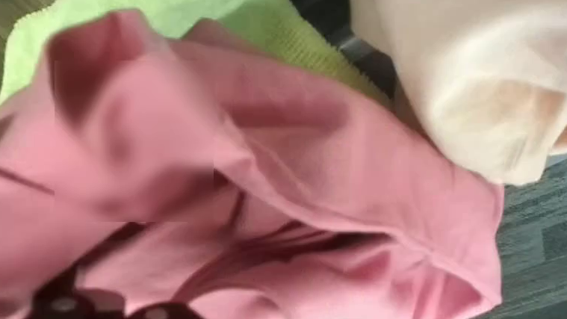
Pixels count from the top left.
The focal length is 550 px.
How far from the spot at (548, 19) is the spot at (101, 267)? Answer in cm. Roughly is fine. 15 cm
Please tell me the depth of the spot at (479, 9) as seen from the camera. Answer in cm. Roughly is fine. 17 cm
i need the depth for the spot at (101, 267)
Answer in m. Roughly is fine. 0.15 m
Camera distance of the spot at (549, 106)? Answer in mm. 180 mm
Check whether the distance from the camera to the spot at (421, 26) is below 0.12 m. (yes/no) no
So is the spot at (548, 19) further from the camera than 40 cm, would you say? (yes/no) no
